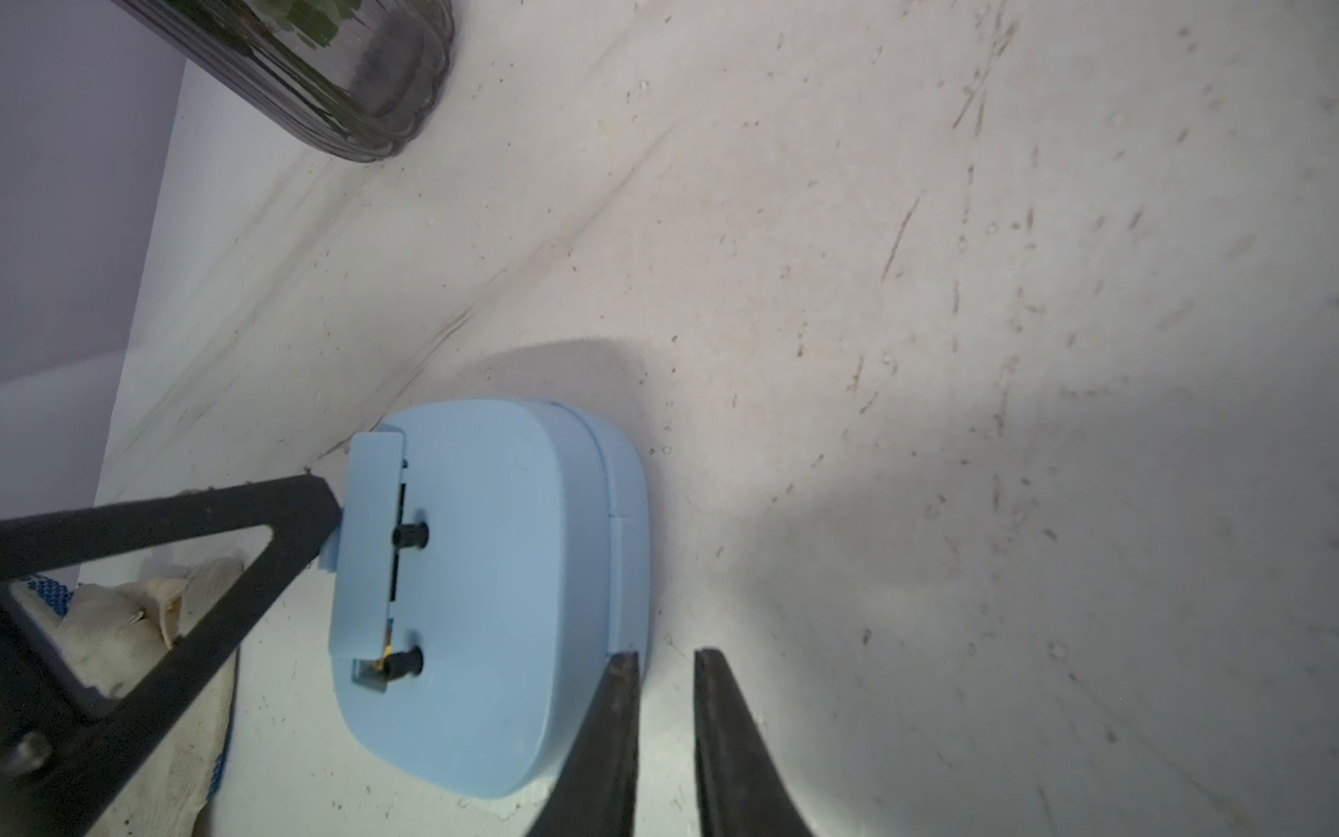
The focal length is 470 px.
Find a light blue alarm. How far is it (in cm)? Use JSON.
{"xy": [485, 553], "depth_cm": 11.4}
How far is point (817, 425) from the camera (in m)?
0.118
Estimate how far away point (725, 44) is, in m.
0.148
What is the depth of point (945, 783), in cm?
9.7
